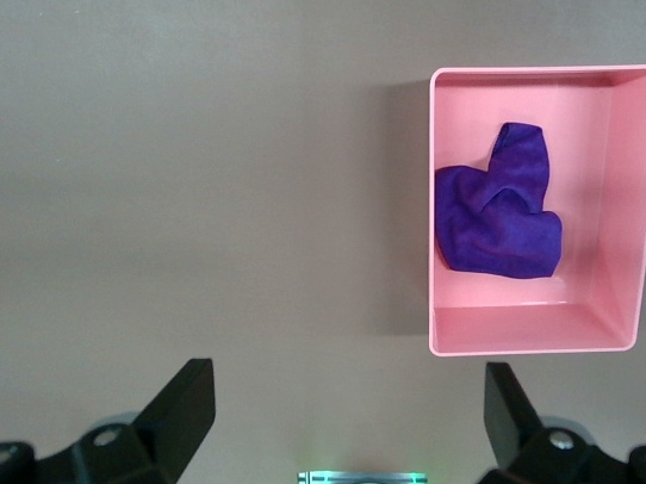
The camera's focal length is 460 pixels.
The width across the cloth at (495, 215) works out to 13.3 cm.
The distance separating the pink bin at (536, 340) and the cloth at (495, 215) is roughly 15.8 cm.
